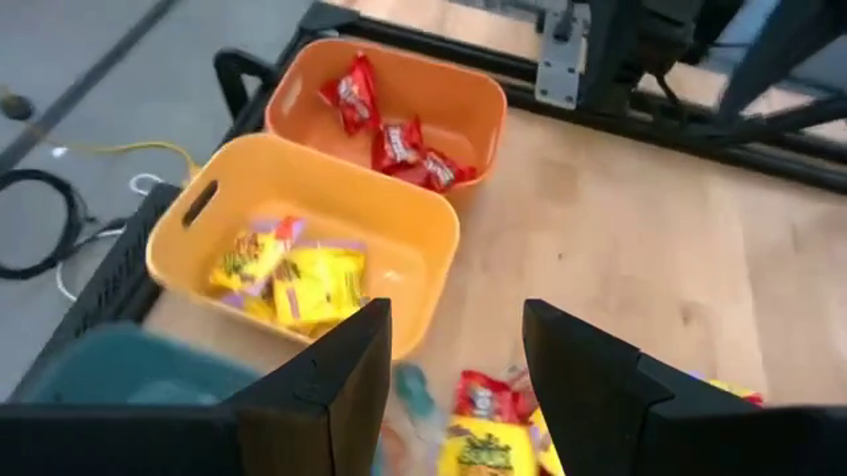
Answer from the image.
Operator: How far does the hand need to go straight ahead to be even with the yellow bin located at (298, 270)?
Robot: 22.9 centimetres
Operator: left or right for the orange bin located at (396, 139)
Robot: left
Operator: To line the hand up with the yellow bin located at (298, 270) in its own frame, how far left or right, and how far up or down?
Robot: 11.8 centimetres to the left; 8.7 centimetres down
